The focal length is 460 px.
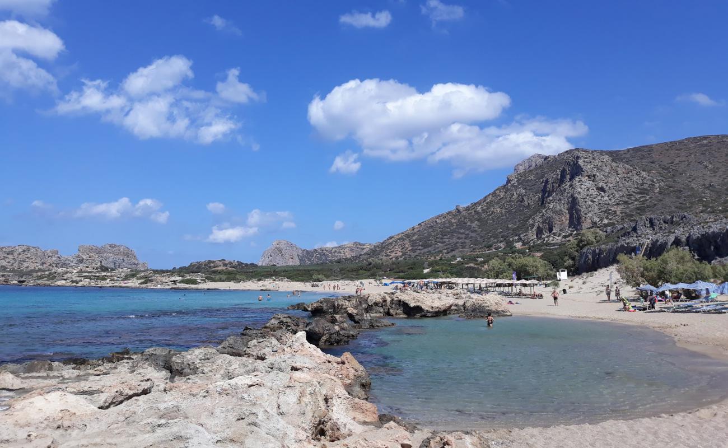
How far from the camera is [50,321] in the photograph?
3092 centimetres

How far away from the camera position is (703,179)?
72500 mm

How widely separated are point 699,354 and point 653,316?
10.7 m

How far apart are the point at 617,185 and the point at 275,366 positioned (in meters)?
82.9

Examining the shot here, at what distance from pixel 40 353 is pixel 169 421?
54.5 ft

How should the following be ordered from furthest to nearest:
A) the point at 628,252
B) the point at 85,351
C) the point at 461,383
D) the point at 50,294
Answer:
1. the point at 50,294
2. the point at 628,252
3. the point at 85,351
4. the point at 461,383

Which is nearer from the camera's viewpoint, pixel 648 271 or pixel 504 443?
pixel 504 443

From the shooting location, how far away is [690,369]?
1310 centimetres

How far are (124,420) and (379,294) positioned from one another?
94.7 feet

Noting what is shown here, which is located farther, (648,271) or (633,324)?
(648,271)

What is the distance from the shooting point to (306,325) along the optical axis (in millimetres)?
22344

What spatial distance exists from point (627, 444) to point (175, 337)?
823 inches

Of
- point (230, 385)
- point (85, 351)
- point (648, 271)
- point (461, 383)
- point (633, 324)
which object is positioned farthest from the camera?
point (648, 271)

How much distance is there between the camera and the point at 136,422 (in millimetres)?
5707

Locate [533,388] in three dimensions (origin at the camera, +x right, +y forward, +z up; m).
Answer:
(4.24, 11.56, -4.11)

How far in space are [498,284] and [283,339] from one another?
3722 centimetres

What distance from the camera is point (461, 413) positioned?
9633 mm

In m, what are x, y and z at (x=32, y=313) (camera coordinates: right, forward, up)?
(-26.22, 36.62, -7.06)

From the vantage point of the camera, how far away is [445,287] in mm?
53500

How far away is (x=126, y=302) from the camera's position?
50.7 metres

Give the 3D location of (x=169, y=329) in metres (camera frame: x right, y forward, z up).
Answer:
(-11.24, 26.84, -6.11)

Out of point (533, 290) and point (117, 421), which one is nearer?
point (117, 421)

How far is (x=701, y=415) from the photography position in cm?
870
